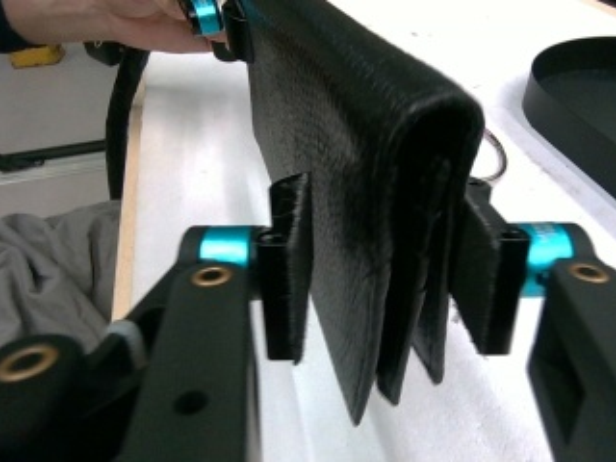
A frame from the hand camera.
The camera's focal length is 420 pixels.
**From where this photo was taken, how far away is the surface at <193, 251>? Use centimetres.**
9 centimetres

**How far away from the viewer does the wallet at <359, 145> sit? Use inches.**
3 inches

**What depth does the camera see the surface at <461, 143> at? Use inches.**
3 inches

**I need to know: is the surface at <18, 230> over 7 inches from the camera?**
yes

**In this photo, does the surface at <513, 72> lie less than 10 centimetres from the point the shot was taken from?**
no

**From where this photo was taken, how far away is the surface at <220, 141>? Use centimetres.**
32 centimetres

